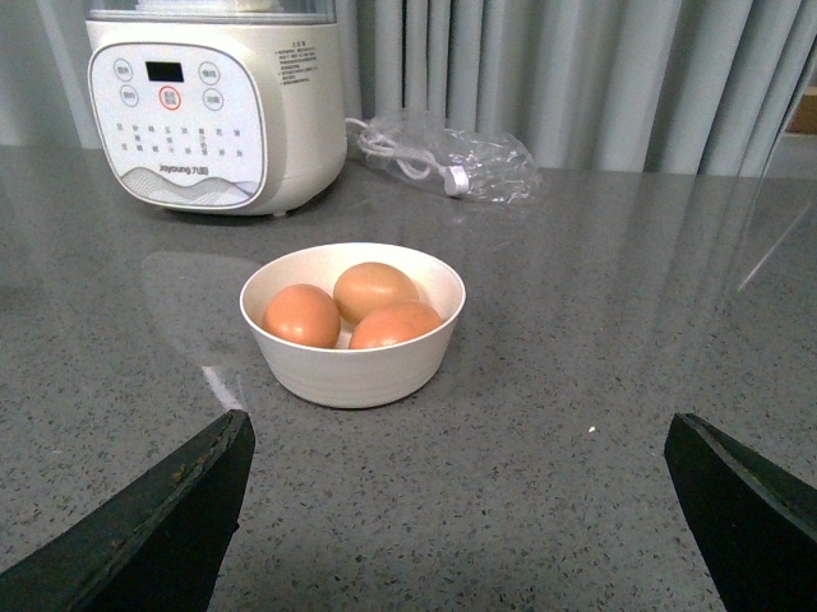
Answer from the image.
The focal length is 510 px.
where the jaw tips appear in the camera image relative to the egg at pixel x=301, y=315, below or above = Below.
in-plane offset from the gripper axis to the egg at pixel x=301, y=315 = Left by 2.5in and down by 2.4in.
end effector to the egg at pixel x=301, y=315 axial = 5.8in.
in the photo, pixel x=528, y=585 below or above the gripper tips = Below.
